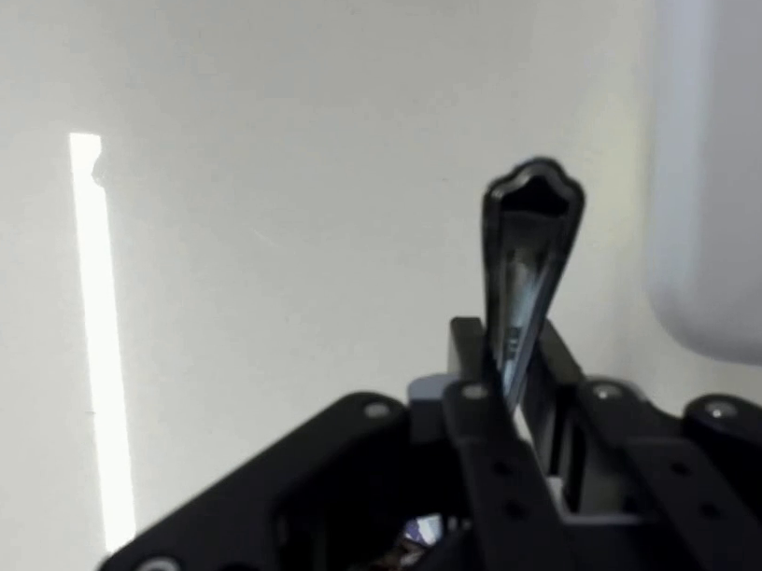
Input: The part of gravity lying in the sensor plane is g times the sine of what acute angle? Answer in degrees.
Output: 8
